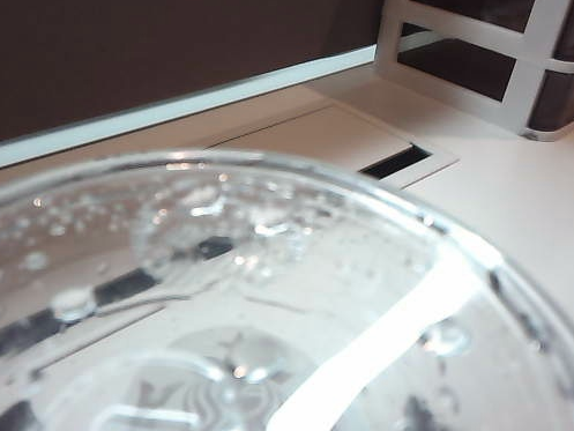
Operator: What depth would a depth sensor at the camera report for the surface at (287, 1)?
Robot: 14.6 in.
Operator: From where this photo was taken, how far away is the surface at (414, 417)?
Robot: 7.9 in.
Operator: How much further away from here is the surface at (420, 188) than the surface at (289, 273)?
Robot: 2.1 in.
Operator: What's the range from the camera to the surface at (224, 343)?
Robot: 8.7 in.
